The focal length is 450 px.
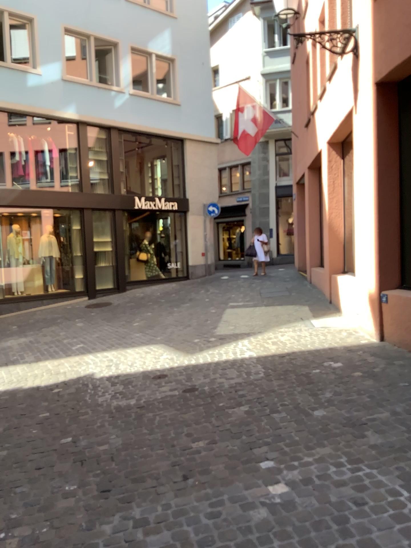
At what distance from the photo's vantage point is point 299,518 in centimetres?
234

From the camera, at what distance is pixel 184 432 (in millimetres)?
3617

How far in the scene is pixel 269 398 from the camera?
13.6ft

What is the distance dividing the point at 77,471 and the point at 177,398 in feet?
4.69

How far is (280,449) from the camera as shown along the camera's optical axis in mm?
3133

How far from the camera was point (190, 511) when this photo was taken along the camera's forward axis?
2500 millimetres

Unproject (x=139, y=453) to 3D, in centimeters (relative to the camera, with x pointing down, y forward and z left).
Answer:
(132, 332, 49)

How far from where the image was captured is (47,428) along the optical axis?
4.07m

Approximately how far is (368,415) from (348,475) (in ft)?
3.11

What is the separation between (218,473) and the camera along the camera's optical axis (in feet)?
9.52

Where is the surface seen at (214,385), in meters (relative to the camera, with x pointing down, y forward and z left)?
(1.16, 4.69, -0.08)

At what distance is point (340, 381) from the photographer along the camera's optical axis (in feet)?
14.4

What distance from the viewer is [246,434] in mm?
3445

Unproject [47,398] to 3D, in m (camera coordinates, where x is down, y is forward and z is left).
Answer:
(1.36, 4.93, 1.73)

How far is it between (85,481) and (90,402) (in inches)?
66.1
